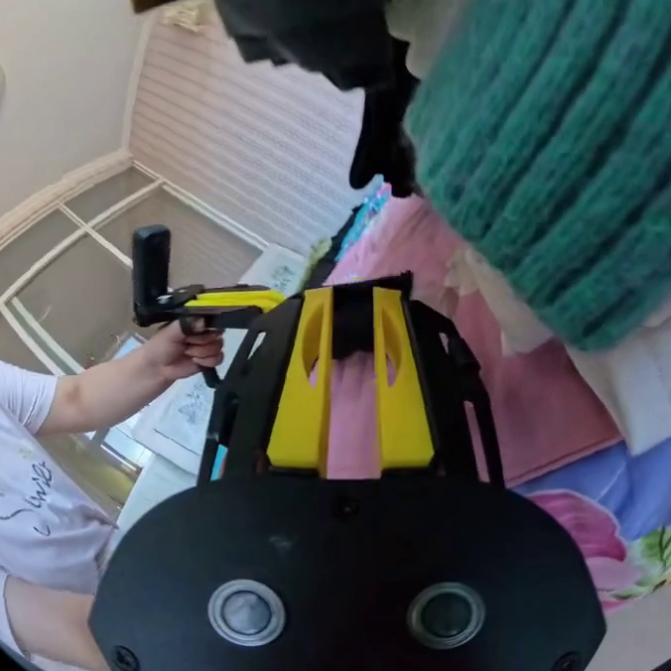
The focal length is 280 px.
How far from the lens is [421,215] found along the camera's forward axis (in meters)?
0.463

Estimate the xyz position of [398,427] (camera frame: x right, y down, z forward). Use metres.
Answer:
(0.016, 0.024, 0.069)

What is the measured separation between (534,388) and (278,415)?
140 mm

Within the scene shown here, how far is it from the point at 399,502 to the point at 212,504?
37 millimetres

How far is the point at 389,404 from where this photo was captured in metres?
0.074

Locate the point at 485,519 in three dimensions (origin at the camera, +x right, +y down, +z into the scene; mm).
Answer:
(29, 38, 45)

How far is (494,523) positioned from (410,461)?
24mm

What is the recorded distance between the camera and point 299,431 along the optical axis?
0.070 m

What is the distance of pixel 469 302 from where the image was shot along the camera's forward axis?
203 millimetres

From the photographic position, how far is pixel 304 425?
0.233ft

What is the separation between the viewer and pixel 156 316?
0.290 meters

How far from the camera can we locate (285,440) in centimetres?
6.8

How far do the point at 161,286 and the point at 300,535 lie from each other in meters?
0.341

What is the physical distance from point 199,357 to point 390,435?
320 mm

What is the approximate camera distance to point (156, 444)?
5.029 ft

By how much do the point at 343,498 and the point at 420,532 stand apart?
0.016 m

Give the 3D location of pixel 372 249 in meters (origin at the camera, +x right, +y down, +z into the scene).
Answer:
(0.098, -0.226, 0.708)

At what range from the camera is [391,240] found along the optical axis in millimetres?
570
